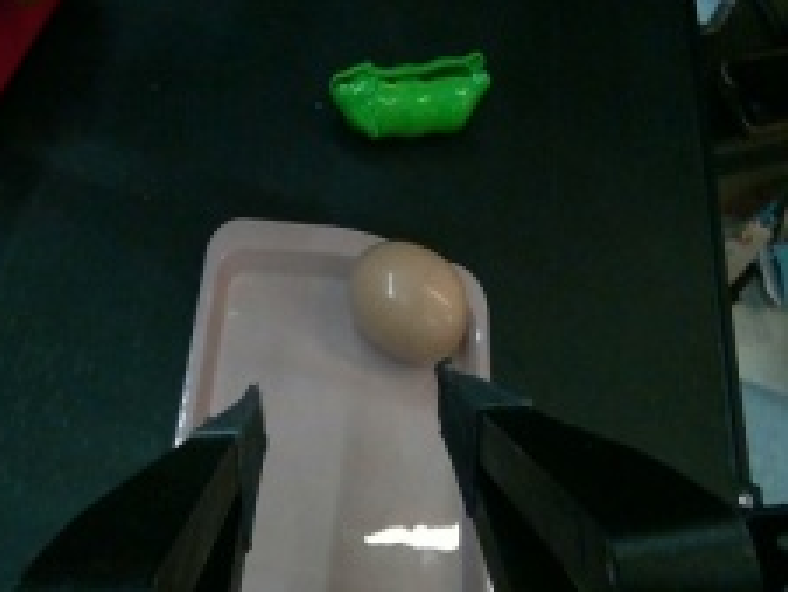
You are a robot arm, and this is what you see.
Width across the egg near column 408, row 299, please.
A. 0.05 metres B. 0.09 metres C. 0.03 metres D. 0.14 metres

A. 0.05 metres

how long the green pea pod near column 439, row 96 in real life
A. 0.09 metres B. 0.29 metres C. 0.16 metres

A. 0.09 metres

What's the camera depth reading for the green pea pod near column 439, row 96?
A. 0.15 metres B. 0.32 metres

B. 0.32 metres

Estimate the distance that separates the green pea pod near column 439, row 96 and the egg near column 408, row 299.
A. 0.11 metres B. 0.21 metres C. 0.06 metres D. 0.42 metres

A. 0.11 metres

